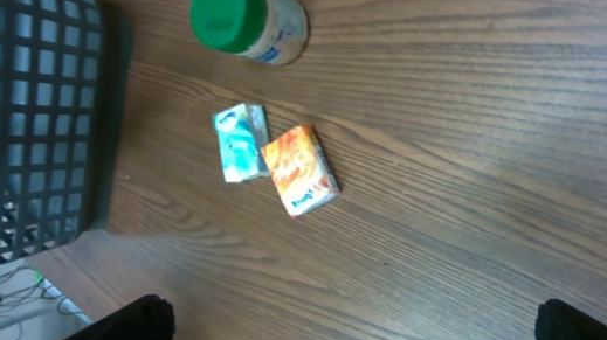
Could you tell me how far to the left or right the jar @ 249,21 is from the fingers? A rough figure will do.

Left 90 mm.

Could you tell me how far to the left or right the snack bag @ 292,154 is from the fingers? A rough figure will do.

Left 65 mm.

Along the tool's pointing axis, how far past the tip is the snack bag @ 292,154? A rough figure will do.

256 mm.

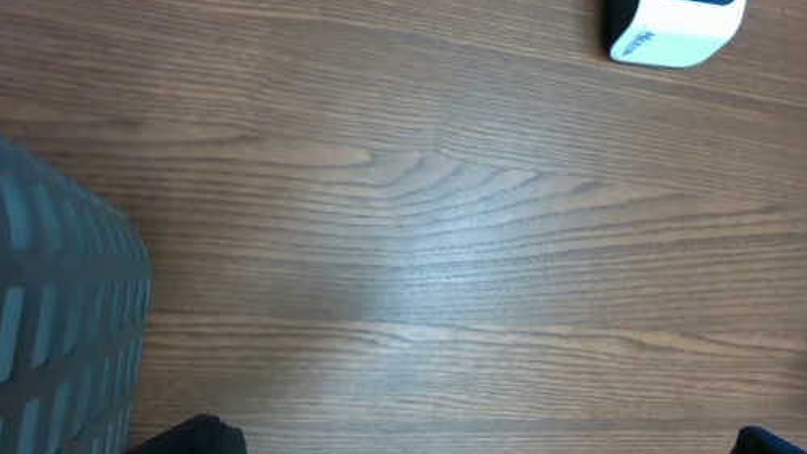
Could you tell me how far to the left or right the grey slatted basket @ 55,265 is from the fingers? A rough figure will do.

Left 142 mm.

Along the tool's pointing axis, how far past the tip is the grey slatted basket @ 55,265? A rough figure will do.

85 mm.

